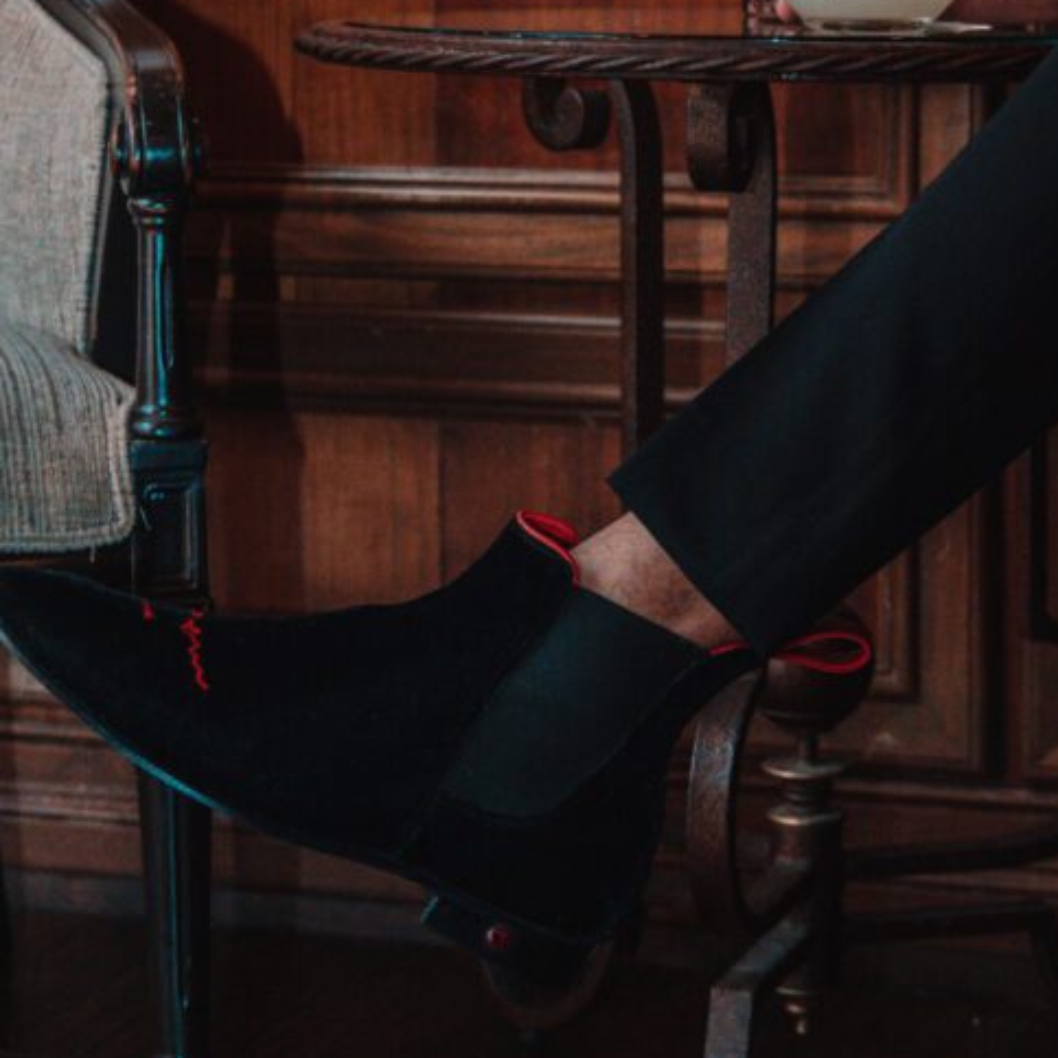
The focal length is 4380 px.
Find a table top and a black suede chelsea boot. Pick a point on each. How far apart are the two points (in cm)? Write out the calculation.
Table top: at (680, 44), depth ≈ 214.8 cm
Black suede chelsea boot: at (412, 730), depth ≈ 190.5 cm
Difference in the image plane ≈ 35.4 cm
Depth difference = 214.8 - 190.5 = 24.3 cm
Distance = sqrt(difference in the image plane^2 + depth difference^2) = sqrt(35.4^2 + 24.3^2) = 42.9 cm
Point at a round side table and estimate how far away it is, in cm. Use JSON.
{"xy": [807, 708], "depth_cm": 228.5}
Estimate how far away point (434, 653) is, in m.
1.910
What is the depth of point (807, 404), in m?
1.860
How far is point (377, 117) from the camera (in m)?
2.746
